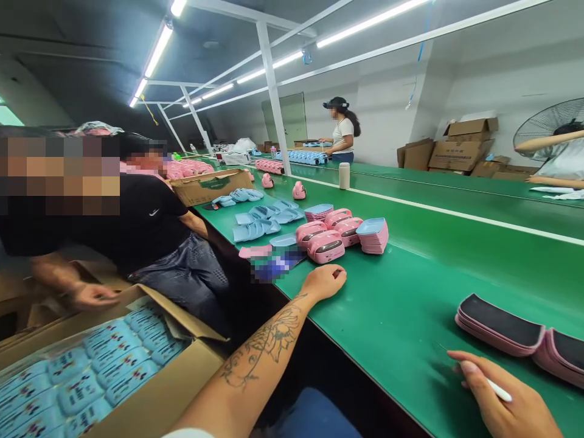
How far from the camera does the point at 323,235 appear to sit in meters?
0.560

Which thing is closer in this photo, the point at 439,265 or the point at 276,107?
the point at 439,265

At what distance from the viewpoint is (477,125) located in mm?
1907

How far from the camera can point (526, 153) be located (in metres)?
0.996

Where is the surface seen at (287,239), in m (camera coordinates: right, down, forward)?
(-0.014, 0.098, 0.690)

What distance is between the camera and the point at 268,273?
1.831 ft

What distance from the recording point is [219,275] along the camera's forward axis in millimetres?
882

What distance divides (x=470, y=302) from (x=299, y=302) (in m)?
0.350

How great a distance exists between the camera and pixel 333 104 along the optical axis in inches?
68.81

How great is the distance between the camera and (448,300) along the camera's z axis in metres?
0.404

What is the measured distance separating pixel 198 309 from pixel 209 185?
2.572ft

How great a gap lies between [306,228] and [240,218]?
38.4cm

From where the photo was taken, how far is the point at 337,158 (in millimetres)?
2062

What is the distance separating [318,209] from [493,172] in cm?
302.2

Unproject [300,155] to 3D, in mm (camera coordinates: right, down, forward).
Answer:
(90, -852, 1946)

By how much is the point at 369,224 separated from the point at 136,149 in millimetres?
1445

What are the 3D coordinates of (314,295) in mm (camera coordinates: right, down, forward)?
(53, 230, 432)

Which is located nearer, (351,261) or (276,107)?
(351,261)

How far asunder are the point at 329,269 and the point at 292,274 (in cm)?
13.7

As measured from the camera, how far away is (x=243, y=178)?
1191mm
